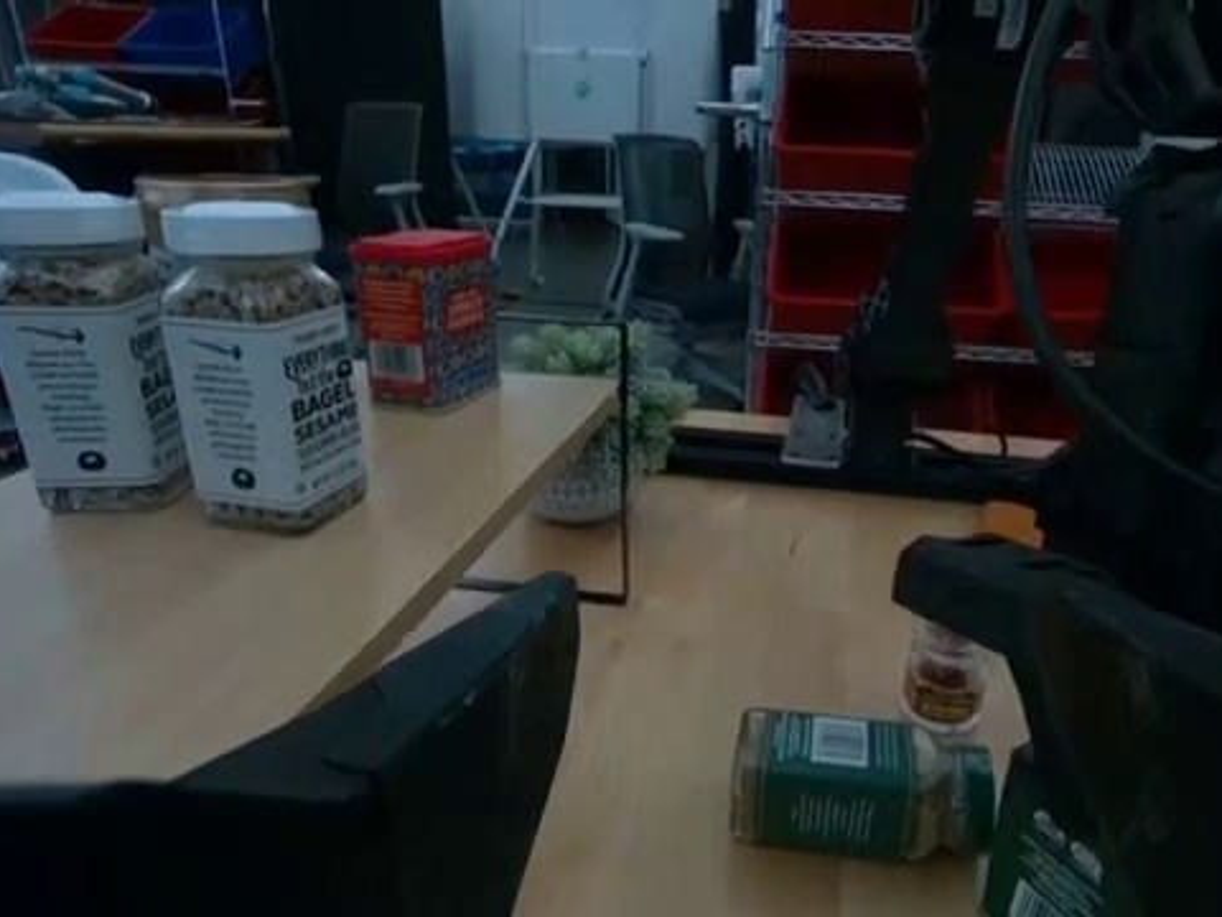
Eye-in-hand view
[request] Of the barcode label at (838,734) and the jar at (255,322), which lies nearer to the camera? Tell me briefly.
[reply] Should be the jar.
